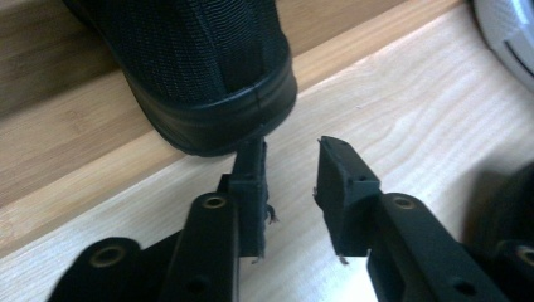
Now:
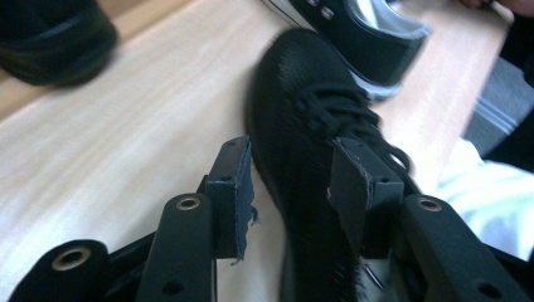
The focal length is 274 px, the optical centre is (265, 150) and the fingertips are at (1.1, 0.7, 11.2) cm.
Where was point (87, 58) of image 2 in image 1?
[257, 133]
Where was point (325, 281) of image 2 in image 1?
out of view
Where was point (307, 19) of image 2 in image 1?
out of view
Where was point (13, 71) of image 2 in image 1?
[159, 129]
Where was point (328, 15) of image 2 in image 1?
out of view
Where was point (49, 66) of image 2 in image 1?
[206, 138]
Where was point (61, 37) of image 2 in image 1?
[234, 104]
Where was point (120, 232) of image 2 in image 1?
out of view
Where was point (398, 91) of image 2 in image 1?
out of view
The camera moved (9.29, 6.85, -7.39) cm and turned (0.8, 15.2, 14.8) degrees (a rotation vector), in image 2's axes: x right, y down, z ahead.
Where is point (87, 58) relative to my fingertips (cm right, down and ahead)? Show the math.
Same point in image 1: (257, 133)
Lens distortion: small
With the camera's turn undone = (257, 133) rotated by (-0.8, -15.2, -14.8) degrees = (179, 149)
Parallax in x = 179 − 87 = 92 px
Pixels from centre = 179 − 265 = -86 px
Depth = (focal length × move right − pixels from centre × move ahead) ÷ parallax = (274 × 9.29 − (-86) × (-7.39)) ÷ 92 = (2545.46 − 635.54) ÷ 92 = 1909.92 ÷ 92 = 20.8 cm
Right of the camera ≈ -13.7 cm
Down from the camera ≈ -7.1 cm
Offset = (right, down, depth) − fingertips = (-13.7, -7.1, 20.8) − (1.1, 0.7, 11.2) = (-14.8, -7.8, 9.6) cm
Between the fingers? no
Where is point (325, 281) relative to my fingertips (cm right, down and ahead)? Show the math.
Same point in image 1: out of view, so can't triangulate
Estimated depth ≈ 13.3 cm
Right of the camera = (x − centre x) × depth ÷ focal length = (325 − 265) × 13.3 ÷ 274 = 2.9 cm
Down from the camera = (y − centre y) × depth ÷ focal length = (281 − 150) × 13.3 ÷ 274 = 6.4 cm
Offset = (right, down, depth) − fingertips = (2.9, 6.4, 13.3) − (1.1, 0.7, 11.2) = (1.8, 5.7, 2.1) cm
Between the fingers? no
